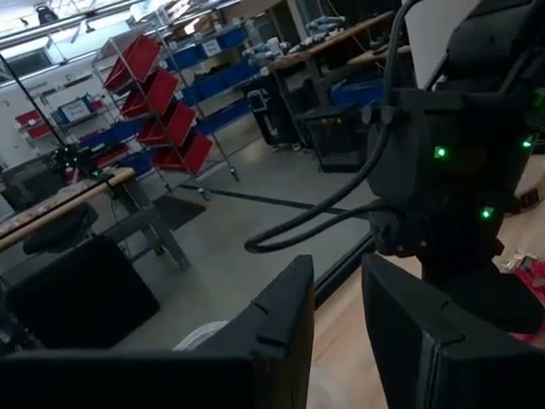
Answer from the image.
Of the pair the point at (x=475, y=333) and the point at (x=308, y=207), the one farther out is the point at (x=308, y=207).
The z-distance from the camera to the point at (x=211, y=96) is 4.8 m.
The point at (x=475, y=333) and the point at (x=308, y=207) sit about 2.8 m from each other.
